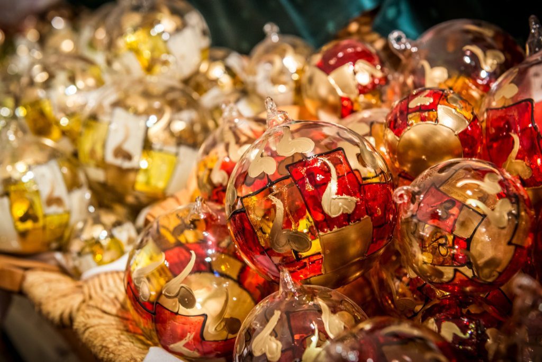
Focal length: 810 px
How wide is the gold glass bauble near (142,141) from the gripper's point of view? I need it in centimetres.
7 centimetres

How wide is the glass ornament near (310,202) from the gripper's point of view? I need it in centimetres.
7 centimetres

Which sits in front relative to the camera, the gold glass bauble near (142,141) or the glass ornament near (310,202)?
the glass ornament

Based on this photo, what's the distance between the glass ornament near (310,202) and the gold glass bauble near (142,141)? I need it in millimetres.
196 millimetres

